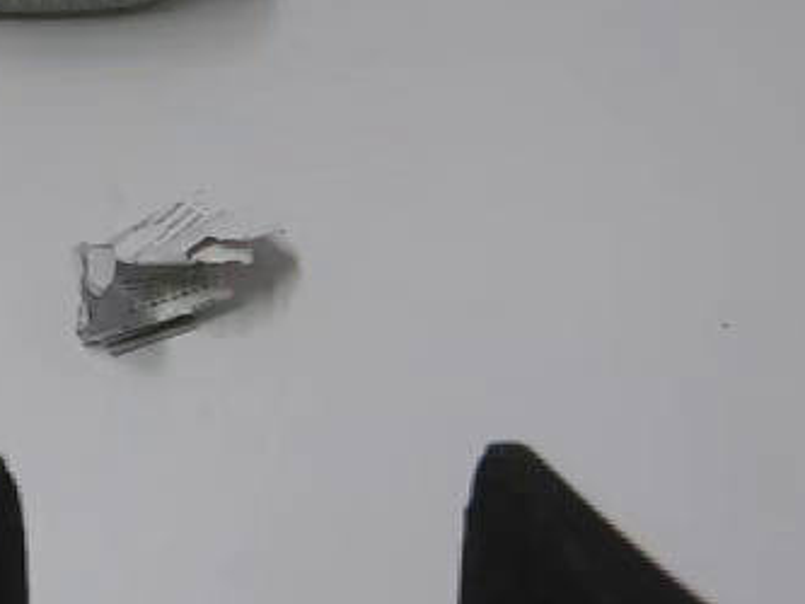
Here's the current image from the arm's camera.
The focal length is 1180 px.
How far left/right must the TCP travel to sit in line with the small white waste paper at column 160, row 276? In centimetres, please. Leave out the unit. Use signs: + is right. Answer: -2.5
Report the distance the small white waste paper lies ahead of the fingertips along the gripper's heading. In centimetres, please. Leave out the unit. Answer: 27.6
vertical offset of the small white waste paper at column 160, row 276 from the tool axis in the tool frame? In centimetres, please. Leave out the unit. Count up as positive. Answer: -9.1
